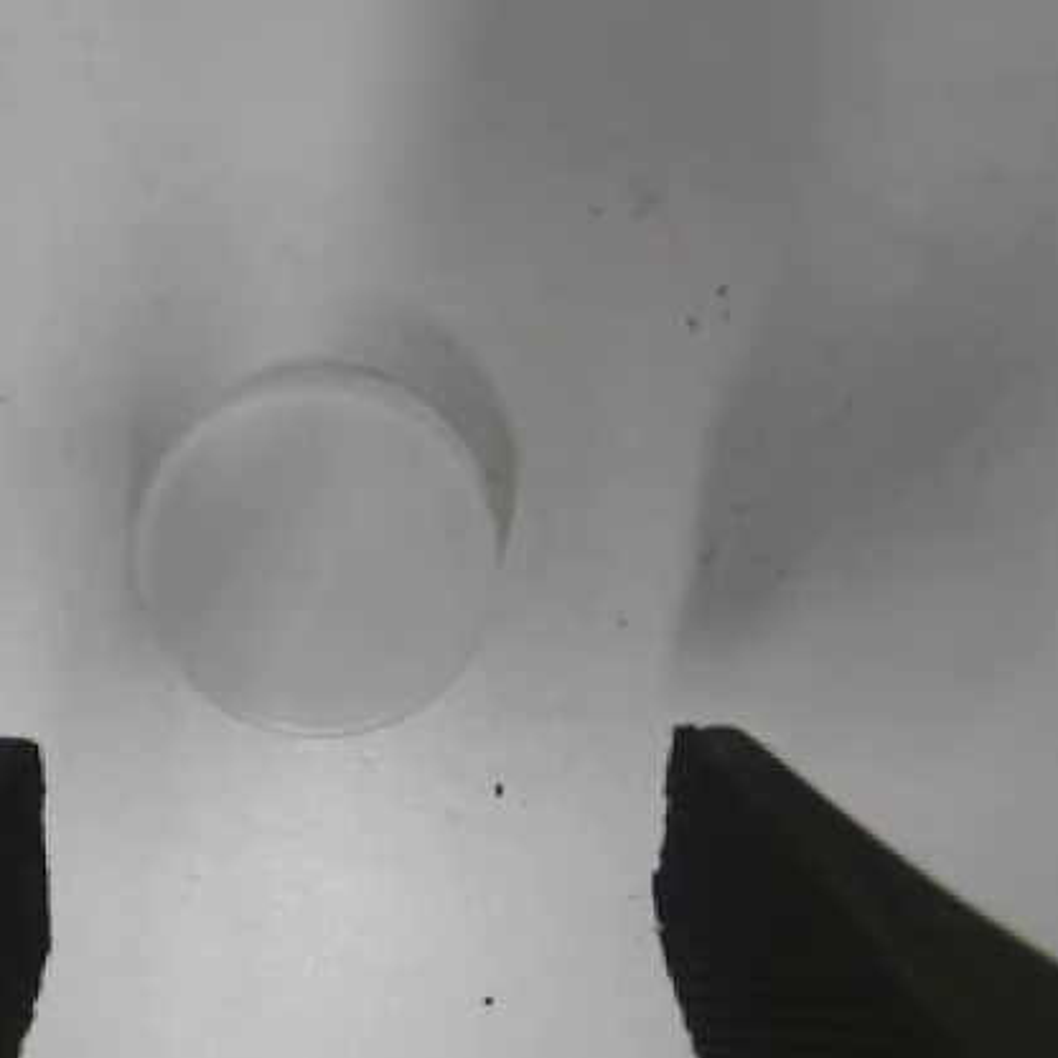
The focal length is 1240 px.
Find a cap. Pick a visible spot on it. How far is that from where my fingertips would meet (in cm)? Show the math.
Where the fingertips would meet: at (357, 826), depth ≈ 12.1 cm
Cap: at (321, 548), depth ≈ 13.9 cm
Ahead = object depth − fingertip depth = 13.9 − 12.1 = 1.8 cm
Right of the fingertips ≈ -0.4 cm
Down from the fingertips ≈ -2.7 cm
Total distance = √(ahead² + right² + down²) = √(1.8² + (-0.4)² + (-2.7)²) = 3.3 cm
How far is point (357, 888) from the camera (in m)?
0.15
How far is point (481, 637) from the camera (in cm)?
14.0
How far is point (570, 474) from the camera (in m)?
0.14
